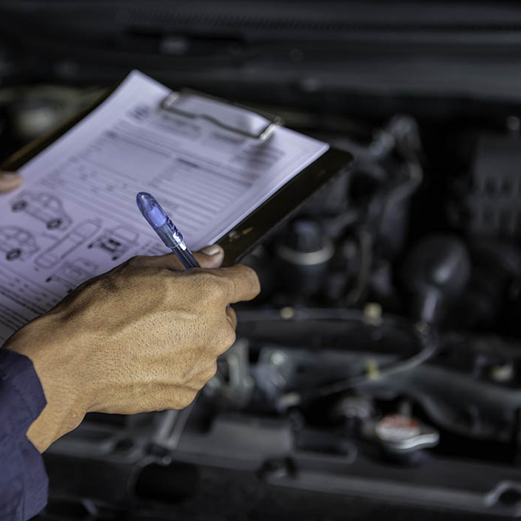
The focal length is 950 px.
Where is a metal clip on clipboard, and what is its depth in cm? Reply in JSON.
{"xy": [222, 114], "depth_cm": 66.9}
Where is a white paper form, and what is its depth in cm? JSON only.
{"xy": [75, 222], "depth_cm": 61.4}
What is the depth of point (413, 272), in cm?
79.4
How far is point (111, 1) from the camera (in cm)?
94.9
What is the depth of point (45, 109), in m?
0.959
